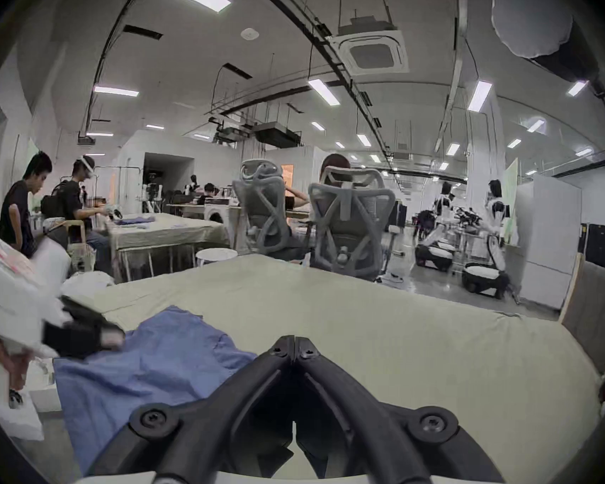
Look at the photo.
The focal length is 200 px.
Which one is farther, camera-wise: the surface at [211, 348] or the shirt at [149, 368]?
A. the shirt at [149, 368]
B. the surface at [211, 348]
B
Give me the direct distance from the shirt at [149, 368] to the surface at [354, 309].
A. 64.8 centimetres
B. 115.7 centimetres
A
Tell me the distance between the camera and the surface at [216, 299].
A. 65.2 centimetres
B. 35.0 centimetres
A
